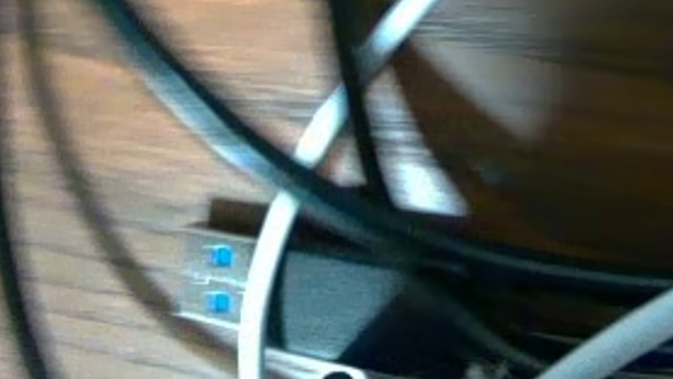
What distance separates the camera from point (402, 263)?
0.312 ft

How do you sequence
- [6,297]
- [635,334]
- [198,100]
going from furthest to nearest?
[6,297]
[198,100]
[635,334]

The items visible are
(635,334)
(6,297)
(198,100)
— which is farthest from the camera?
(6,297)

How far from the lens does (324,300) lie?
0.335ft

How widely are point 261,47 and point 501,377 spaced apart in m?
0.049

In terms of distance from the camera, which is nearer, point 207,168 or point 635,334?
point 635,334

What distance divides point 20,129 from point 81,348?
0.116ft

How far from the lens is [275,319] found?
0.351 feet

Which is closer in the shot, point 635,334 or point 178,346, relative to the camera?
point 635,334

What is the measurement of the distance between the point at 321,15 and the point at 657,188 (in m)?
0.043

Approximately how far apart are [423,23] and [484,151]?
0.016 metres

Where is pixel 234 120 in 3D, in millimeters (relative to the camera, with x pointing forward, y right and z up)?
(102, -13, 9)

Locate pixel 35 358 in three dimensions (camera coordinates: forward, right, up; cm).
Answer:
(13.1, -4.8, -2.7)

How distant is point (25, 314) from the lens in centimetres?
13.0

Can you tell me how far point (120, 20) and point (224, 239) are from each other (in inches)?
1.24

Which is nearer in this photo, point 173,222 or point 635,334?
point 635,334

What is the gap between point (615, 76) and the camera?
8.3 cm

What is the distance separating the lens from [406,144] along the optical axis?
9.5 centimetres

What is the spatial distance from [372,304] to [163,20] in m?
0.045

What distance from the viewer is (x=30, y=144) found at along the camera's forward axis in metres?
0.118

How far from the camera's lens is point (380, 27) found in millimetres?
91

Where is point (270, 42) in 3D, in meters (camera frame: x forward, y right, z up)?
(0.098, -0.008, 0.018)

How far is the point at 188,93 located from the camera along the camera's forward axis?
103 mm
